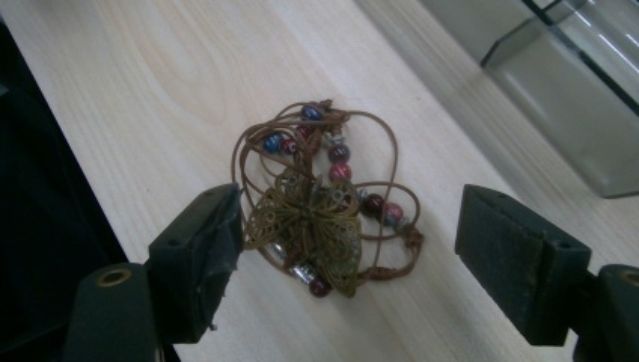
the spot at pixel x=190, y=41 distance from lens (millimetres): 150
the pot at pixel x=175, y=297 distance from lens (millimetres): Pot not found
brass butterfly pendant pixel: x=314, y=227
